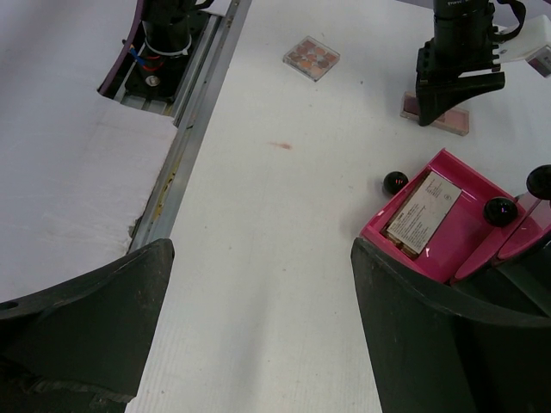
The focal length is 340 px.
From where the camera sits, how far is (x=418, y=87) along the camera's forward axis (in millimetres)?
449

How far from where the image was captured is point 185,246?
375 mm

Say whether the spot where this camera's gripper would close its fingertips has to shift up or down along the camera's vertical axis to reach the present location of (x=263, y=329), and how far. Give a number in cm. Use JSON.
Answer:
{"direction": "down", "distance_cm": 10.5}

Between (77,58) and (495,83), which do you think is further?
(77,58)

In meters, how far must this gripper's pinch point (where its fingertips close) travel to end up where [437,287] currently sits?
0.077

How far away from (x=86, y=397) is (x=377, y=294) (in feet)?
0.297

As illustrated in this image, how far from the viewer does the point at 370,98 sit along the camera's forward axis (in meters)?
0.518

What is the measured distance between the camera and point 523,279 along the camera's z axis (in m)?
0.249

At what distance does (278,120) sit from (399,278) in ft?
1.329

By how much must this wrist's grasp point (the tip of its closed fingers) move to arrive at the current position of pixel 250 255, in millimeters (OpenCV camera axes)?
(-23, 32, 231)

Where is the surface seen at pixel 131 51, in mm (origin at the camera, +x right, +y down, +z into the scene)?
(-204, -227, 472)

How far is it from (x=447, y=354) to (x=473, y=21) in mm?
438

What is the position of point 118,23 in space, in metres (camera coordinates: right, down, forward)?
(-0.246, -0.294, 0.521)

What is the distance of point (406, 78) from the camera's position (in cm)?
55.0

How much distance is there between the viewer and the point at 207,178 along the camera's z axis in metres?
0.417

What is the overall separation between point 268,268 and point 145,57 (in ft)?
1.161

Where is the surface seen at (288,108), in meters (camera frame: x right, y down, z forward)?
(0.019, -0.149, 0.486)

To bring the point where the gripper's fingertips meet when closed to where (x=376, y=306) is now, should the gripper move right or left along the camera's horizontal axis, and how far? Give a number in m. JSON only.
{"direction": "right", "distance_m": 0.041}

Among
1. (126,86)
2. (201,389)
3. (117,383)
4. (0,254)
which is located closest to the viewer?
(117,383)

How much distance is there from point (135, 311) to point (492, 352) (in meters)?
0.101

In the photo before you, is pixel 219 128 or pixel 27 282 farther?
pixel 219 128

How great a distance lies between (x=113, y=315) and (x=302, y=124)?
1.371 feet

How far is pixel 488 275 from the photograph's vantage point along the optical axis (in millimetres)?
276

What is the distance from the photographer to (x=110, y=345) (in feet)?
0.315

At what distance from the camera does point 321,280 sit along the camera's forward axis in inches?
14.92

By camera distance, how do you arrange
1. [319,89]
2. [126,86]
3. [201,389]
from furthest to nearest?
1. [319,89]
2. [126,86]
3. [201,389]

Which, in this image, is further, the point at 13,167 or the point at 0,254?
the point at 13,167
